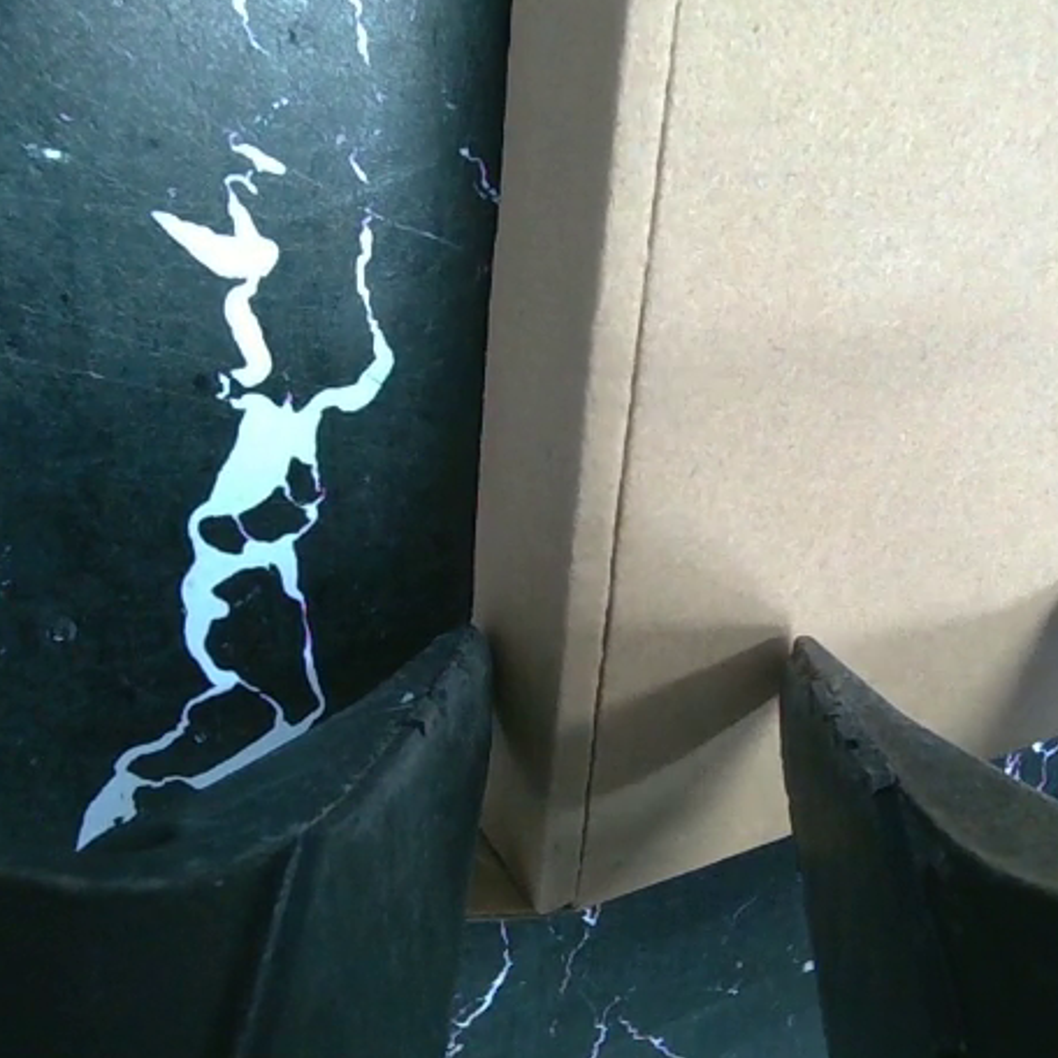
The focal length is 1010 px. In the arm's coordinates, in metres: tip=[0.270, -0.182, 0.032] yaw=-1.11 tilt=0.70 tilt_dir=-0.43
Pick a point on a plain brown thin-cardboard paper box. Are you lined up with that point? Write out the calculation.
Plain brown thin-cardboard paper box: pixel (957, 254)
Going straight down, the gripper lands at: (632, 643)
Offset right in the image ≈ 0.043 m
Offset up in the image ≈ 0.056 m
Image right, in the arm's axes = (cos(yaw), sin(yaw)) = (cos(-1.11), sin(-1.11)) = (0.445, -0.896)
Image up, in the arm's axes = (-sin(yaw), cos(yaw)) = (0.896, 0.445)
Move = offset right * image right + offset up * image up = 0.043 * (0.445, -0.896) + 0.056 * (0.896, 0.445) = (0.069, -0.014) m
Goal = tip + move = (0.270, -0.182) + (0.069, -0.014) = (0.339, -0.196) m
Length of the move = sqrt(0.069^2 + (-0.014)^2) = 0.070 m
Lined up (within 0.02 m)? 0.070 >= 0.02, so no
